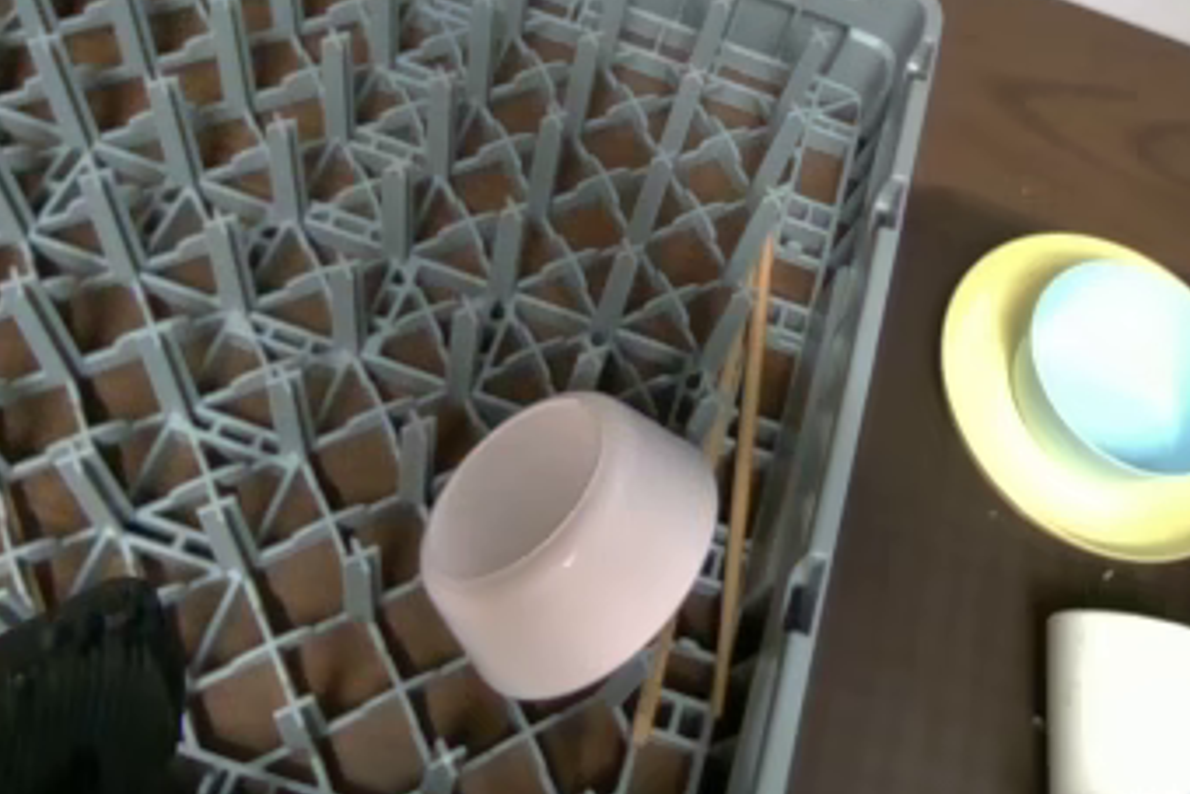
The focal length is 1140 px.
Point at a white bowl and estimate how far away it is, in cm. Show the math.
Location: (568, 529)
Opposite edges: (462, 644), (672, 434)
Size in pixels = sqrt((672 - 462)^2 + (644 - 434)^2) = 297 px
Actual size: about 10.7 cm
Distance = focal length * actual size / size in pixels = 1140 * 10.7 / 297 = 41.1 cm
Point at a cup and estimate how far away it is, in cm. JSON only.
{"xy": [1135, 666], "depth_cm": 49.1}
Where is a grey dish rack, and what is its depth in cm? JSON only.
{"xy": [295, 159], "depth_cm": 54.3}
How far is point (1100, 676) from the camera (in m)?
0.494
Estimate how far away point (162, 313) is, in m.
0.521
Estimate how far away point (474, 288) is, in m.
0.555
